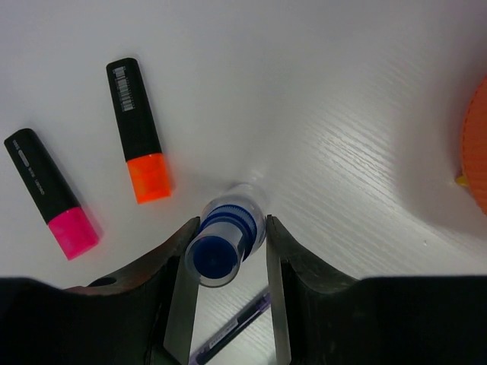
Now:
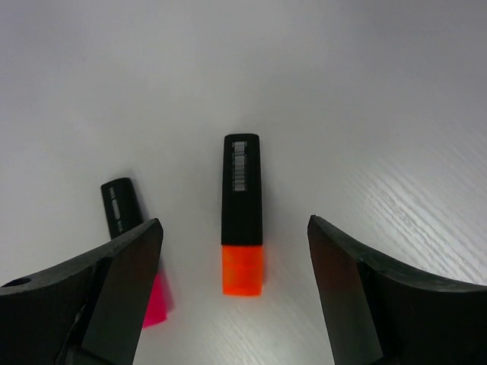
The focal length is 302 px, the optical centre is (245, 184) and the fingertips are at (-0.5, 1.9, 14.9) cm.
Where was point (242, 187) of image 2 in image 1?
[130, 106]
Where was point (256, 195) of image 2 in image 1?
[144, 109]
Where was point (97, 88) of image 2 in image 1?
out of view
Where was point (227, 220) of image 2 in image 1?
[125, 138]
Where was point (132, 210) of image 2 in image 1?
[41, 156]
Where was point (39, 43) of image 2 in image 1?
out of view
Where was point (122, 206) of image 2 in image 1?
[30, 154]
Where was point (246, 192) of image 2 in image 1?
[135, 110]
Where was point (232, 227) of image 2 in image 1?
[131, 143]
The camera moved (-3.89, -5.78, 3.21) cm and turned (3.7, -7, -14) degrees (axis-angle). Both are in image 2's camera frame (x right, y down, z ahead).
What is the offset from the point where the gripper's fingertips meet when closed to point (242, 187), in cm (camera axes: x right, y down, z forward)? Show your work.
Same point in image 1: (130, 106)
Lens distortion: small
With the camera's turn undone = (130, 106) rotated by (-3.7, 7, 14) degrees = (190, 109)
Shift in y = 109 - 187 = -78 px
Pixels from centre = 109 - 184 = -75 px
Depth = (focal length · move down - pixels from centre · move ahead) / shift = (302 · (-5.78) - (-75) · 3.21) / (-78) = (-1745.56 - (-240.75)) / (-78) = -1504.81 / (-78) = 19.3 cm
Right of the camera = (x - centre x) · depth / focal length = (242 - 245) · 19.3 / 302 = -0.2 cm
Down from the camera = (y - centre y) · depth / focal length = (187 - 184) · 19.3 / 302 = 0.2 cm
Offset = (right, down, depth) - fingertips = (-0.2, 0.2, 19.3) - (-0.5, 1.9, 14.9) = (0.3, -1.7, 4.4) cm
Between the fingers? no
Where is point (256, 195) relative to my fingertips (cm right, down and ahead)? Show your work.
Same point in image 1: (144, 109)
Lens distortion: small
With the camera's turn undone = (144, 109) rotated by (-3.7, 7, 14) degrees = (202, 114)
Shift in y = 114 - 195 = -81 px
Pixels from centre = 114 - 184 = -70 px
Depth = (focal length · move down - pixels from centre · move ahead) / shift = (302 · (-5.78) - (-70) · 3.21) / (-81) = (-1745.56 - (-224.7)) / (-81) = -1520.86 / (-81) = 18.8 cm
Right of the camera = (x - centre x) · depth / focal length = (256 - 245) · 18.8 / 302 = 0.7 cm
Down from the camera = (y - centre y) · depth / focal length = (195 - 184) · 18.8 / 302 = 0.7 cm
Offset = (right, down, depth) - fingertips = (0.7, 0.7, 18.8) - (-0.5, 1.9, 14.9) = (1.2, -1.2, 3.9) cm
Between the fingers? no
